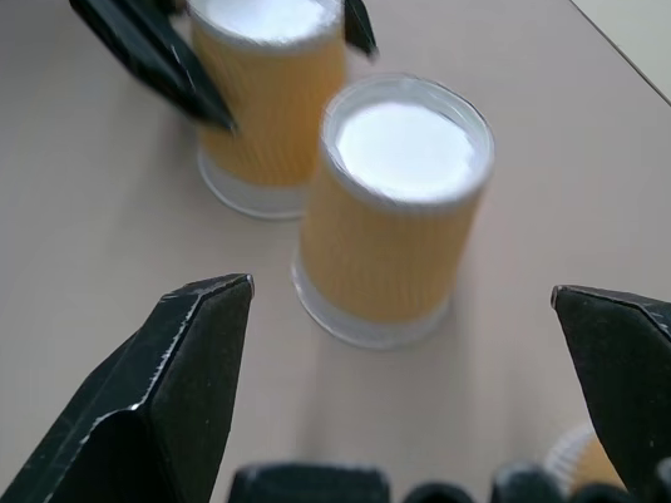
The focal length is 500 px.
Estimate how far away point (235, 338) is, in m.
0.092
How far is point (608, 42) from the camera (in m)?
0.377
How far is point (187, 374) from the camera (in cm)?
6.6
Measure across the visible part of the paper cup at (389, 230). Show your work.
Physical span ≈ 10.6 cm
Edges: (365, 347), (421, 80)
Span in the image = √((421 − 365)² + (347 − 80)²) = 273 px
